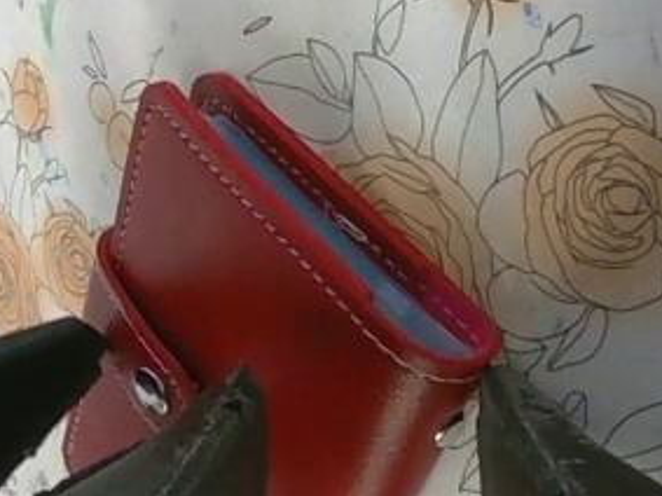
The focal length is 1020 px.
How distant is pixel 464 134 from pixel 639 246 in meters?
0.031

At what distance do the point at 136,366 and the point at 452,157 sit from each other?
7.9 cm

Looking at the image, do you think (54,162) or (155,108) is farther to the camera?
(54,162)

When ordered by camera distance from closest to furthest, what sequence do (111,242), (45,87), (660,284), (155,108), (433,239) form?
(660,284)
(433,239)
(155,108)
(111,242)
(45,87)

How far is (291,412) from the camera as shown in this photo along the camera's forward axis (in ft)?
0.544

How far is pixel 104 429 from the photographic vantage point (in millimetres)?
209

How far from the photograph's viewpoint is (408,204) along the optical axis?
156 millimetres

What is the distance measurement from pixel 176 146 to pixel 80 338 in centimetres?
4.7

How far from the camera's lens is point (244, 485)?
0.123m

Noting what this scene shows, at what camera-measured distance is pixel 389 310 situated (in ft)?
0.493

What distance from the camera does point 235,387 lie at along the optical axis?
133mm

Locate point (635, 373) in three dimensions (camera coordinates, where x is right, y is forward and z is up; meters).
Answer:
(0.041, 0.133, -0.017)

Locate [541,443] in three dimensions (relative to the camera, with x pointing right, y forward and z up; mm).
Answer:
(23, 107, -21)

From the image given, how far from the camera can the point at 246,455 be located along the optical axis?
0.125 meters

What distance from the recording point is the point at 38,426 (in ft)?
0.633

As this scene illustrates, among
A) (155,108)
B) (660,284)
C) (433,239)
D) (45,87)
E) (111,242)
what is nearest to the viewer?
(660,284)

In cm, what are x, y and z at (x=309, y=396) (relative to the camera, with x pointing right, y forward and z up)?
(-0.3, 16.1, -2.4)

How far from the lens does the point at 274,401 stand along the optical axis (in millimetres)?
168

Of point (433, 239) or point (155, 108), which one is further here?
point (155, 108)

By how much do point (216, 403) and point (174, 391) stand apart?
59 mm

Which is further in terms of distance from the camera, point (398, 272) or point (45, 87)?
point (45, 87)

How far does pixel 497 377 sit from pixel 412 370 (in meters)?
0.013
